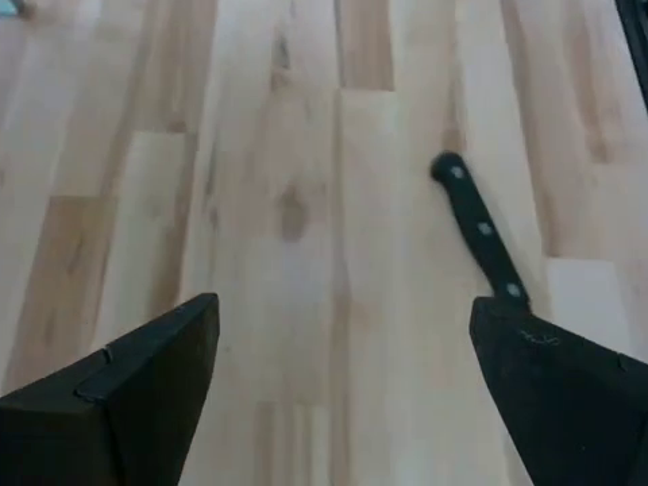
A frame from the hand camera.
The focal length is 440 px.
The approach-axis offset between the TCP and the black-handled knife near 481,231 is 15.3cm.
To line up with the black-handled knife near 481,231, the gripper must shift right.
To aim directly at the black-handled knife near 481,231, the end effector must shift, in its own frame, down.
